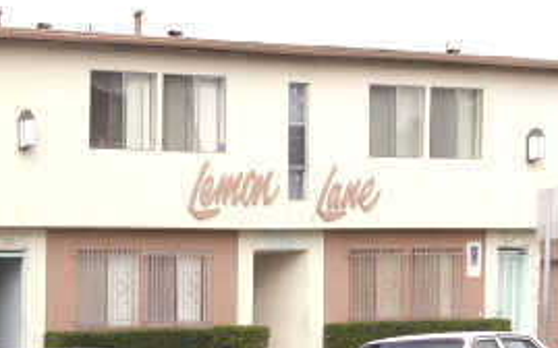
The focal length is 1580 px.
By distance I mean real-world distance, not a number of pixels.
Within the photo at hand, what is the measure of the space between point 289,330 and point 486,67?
5631 mm

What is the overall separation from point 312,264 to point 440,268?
8.63ft

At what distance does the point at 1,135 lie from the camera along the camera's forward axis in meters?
23.0

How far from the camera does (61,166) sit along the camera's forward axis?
2341 centimetres

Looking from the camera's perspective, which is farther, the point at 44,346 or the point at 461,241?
the point at 461,241

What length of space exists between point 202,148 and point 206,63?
133cm

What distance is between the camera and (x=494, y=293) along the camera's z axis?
27729 millimetres

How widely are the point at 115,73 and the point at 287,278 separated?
15.4 feet

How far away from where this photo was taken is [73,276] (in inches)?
932

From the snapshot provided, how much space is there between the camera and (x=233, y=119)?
2490cm

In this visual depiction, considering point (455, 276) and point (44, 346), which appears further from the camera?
point (455, 276)

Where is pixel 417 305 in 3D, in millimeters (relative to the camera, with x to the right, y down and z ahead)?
(2354, 2235, 26975)

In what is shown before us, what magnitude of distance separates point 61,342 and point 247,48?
5.43m

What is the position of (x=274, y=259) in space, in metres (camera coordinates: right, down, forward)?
(-0.07, 1.44, 26.49)

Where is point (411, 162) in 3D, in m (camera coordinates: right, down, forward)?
(2.21, -0.19, 26.54)

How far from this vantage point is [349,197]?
25940 millimetres

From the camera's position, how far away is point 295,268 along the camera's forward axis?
1023 inches

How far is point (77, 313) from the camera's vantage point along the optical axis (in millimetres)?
23660

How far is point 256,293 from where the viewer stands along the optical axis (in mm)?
26723

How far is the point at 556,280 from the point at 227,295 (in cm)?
657
